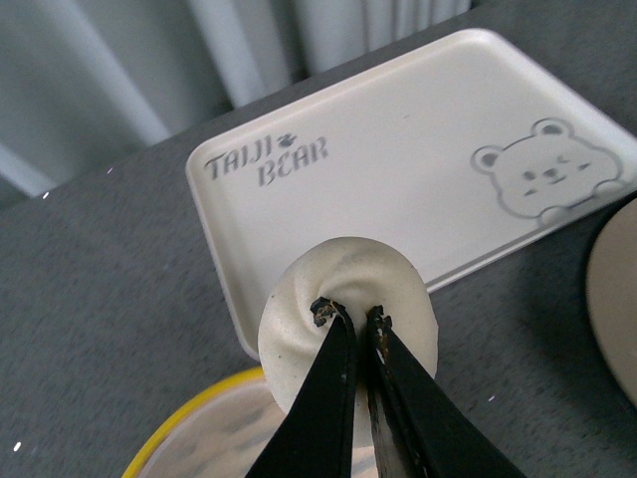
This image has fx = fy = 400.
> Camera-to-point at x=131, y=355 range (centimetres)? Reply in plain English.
34.6 cm or so.
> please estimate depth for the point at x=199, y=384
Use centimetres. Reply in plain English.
The point at x=199, y=384 sits about 32.0 cm away.
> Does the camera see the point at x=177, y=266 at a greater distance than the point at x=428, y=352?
Yep
